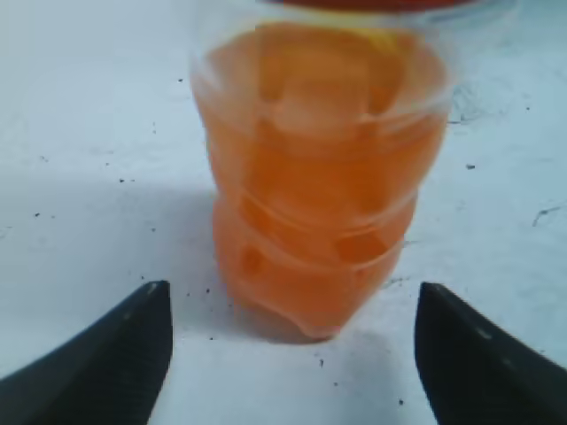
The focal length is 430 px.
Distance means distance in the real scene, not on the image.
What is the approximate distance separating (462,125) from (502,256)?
0.07 meters

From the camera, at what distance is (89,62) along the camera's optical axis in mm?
235

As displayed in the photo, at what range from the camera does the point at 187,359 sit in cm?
14.3

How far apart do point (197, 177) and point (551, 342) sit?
0.15m

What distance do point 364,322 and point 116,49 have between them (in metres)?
0.20

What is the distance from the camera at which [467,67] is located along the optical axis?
246mm

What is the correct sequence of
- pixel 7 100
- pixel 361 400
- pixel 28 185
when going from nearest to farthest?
pixel 361 400, pixel 28 185, pixel 7 100

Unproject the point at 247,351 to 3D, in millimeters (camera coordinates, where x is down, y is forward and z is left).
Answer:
(51, 145, 12)

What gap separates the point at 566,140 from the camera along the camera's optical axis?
0.700ft

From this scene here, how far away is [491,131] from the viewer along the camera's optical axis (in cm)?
21.6

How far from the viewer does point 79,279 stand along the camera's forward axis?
0.521 ft

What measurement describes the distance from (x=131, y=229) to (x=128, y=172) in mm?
30

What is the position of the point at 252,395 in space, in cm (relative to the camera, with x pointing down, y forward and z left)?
(6.2, 13.7, 1.0)

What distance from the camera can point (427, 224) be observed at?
180 millimetres

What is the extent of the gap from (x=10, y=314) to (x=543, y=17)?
32.9 centimetres

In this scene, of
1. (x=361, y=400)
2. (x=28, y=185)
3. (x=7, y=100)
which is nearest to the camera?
(x=361, y=400)

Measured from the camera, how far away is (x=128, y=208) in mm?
178

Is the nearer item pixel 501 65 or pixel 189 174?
pixel 189 174

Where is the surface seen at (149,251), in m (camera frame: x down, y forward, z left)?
(0.020, 0.166, 0.051)

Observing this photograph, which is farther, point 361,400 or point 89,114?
point 89,114

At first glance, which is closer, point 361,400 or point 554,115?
point 361,400

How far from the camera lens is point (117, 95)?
22.0 centimetres
